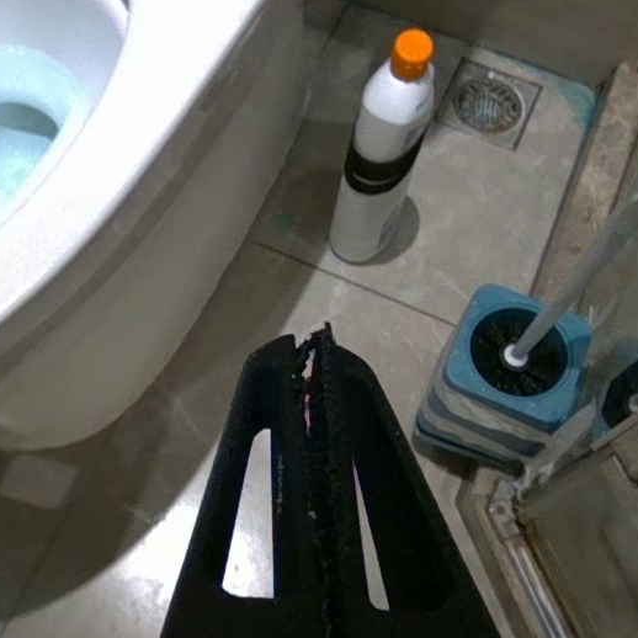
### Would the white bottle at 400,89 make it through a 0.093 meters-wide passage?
Yep

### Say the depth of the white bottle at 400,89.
646 millimeters

